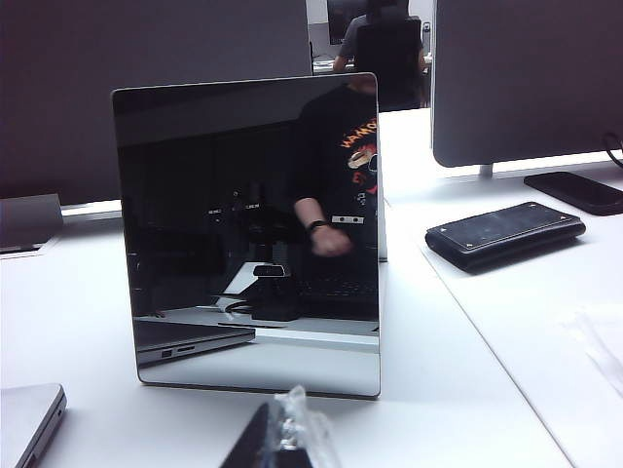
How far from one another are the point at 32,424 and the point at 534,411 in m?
0.339

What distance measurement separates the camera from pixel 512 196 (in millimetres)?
683

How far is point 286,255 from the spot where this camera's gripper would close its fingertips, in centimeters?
22.2

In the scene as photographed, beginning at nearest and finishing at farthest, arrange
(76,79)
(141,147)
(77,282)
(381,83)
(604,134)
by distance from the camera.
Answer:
(141,147) < (77,282) < (76,79) < (604,134) < (381,83)

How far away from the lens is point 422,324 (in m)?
0.402

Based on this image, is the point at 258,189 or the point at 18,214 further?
the point at 18,214

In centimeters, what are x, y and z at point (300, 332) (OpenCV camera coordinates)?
(-1.2, 7.3, 32.3)

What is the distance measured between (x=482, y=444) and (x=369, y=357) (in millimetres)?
88

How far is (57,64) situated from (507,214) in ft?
2.185

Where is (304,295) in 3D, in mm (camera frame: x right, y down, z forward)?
(-9, 46, 318)

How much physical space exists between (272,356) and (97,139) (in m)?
0.543

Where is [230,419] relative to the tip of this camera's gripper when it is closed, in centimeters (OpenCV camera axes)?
(-5.3, 9.6, 22.0)

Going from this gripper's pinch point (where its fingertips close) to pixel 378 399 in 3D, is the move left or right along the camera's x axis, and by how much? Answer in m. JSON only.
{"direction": "right", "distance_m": 0.053}

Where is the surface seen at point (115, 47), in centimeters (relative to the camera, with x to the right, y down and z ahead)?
(-29.5, -27.1, 65.1)

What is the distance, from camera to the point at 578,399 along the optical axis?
0.307 metres

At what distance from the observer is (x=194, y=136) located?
31.6cm

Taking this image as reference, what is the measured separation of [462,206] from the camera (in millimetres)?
665

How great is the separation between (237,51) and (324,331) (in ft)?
1.659

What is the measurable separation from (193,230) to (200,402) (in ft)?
0.424

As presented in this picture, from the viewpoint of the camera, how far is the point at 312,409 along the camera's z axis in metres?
0.321

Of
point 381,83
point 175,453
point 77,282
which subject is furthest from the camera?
point 381,83

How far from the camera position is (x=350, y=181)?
30.1 centimetres

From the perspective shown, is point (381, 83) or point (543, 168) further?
point (381, 83)

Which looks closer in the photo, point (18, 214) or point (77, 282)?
point (77, 282)

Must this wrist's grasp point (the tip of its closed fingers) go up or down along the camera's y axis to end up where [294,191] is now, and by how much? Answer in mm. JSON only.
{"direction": "up", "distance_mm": 66}

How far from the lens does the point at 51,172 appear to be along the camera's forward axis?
71.8 centimetres

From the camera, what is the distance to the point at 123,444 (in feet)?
0.997
